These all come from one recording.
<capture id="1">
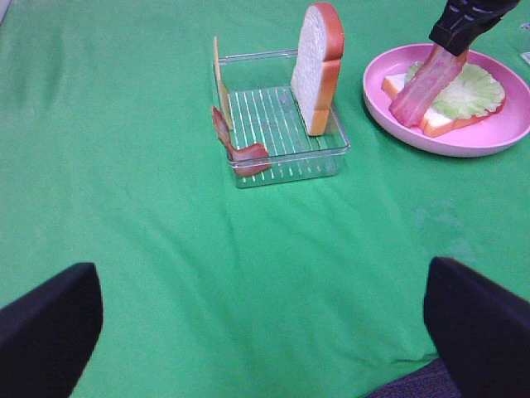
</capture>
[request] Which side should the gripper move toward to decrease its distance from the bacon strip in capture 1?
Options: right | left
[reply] right
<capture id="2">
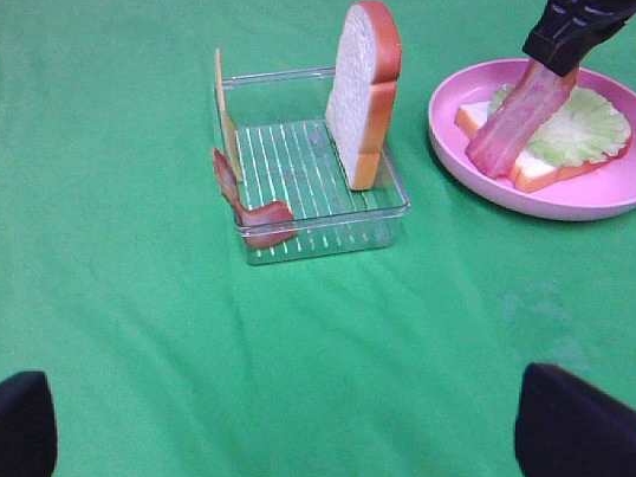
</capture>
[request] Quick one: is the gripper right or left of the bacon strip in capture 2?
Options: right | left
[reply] left
